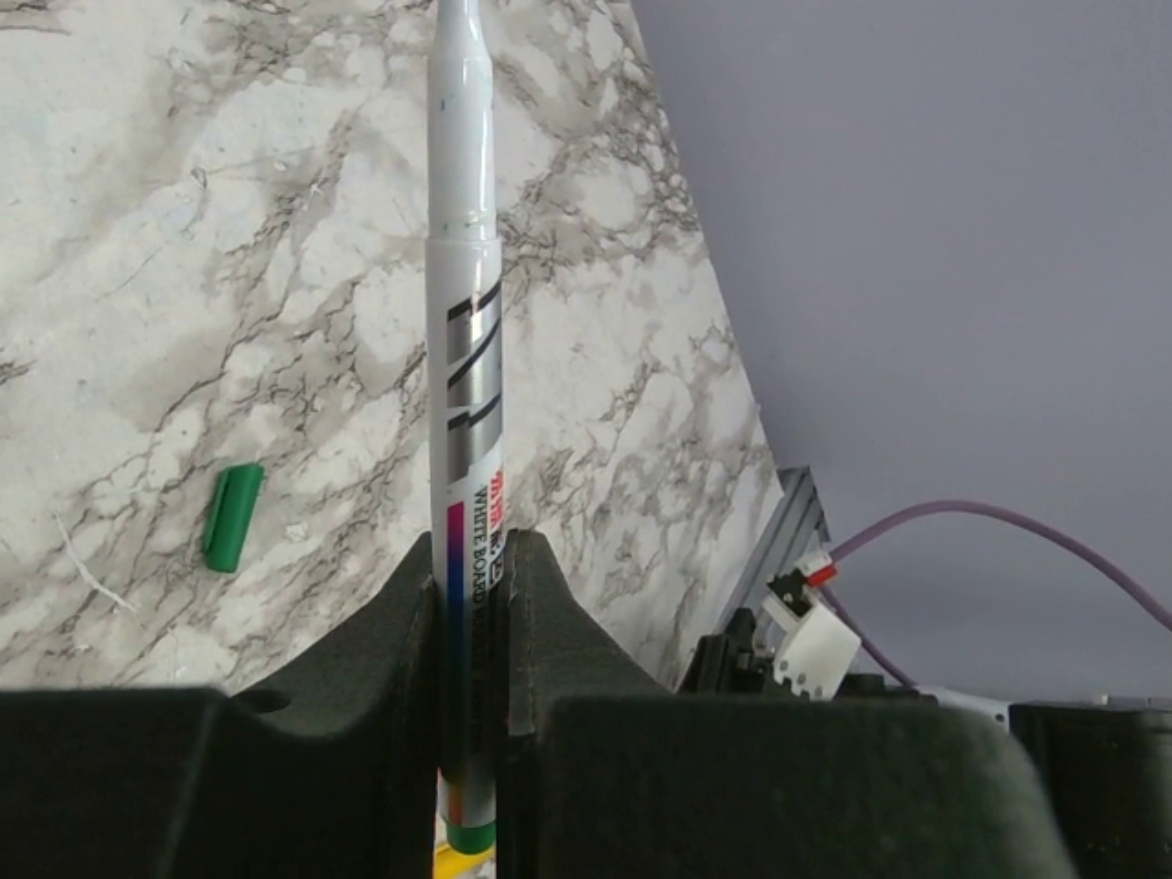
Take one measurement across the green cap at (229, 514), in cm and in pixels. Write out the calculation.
Real size ≈ 4.0 cm
Endpoints: (214, 570), (244, 464)
Size in pixels = √((244 - 214)² + (570 - 464)²) = 110 px
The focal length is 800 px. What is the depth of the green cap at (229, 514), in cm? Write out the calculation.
Depth = focal length × real size / size in pixels = 800 × 4.0 / 110 = 29.1 cm
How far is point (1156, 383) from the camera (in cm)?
61.1
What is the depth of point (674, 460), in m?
0.599
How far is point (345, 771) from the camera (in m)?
0.045
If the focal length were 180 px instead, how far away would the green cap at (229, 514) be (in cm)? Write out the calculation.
Depth = focal length × real size / size in pixels = 180 × 4.0 / 110 = 6.5 cm
